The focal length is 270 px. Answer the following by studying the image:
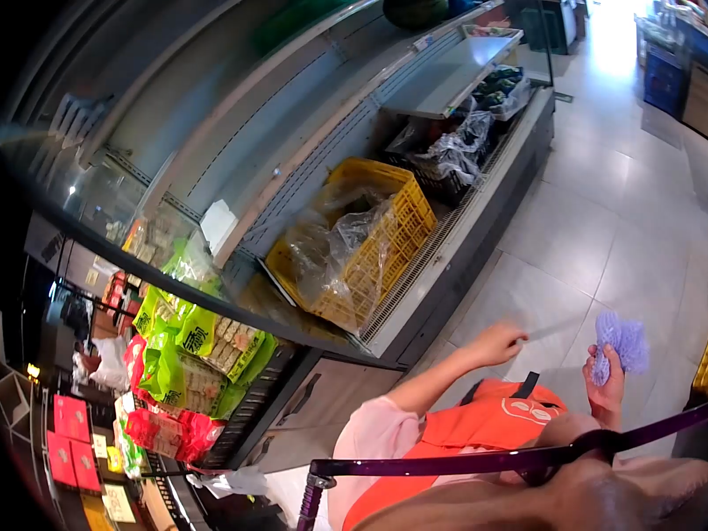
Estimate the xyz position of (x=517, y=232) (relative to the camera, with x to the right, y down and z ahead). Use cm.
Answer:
(99.8, -20.9, 144.8)

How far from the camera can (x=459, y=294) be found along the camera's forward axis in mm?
1352

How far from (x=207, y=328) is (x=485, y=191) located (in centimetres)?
116.4

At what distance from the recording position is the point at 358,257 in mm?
880

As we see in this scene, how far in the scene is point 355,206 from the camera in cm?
113.1

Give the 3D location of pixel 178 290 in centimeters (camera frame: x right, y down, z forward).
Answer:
(-31.5, 4.3, 41.0)

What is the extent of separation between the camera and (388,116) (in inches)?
46.24

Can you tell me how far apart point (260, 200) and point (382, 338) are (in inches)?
26.65

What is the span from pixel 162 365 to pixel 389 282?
888mm

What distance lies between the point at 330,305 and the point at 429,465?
2.434 feet

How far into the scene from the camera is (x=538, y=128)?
120.0cm

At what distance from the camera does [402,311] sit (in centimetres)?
102.4

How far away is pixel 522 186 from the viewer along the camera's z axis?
135.4cm

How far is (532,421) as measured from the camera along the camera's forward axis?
225 millimetres

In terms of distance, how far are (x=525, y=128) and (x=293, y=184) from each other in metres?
1.20

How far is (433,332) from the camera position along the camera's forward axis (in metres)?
1.33

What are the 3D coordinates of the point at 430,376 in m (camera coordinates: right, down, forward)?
(0.125, 0.188, 0.417)
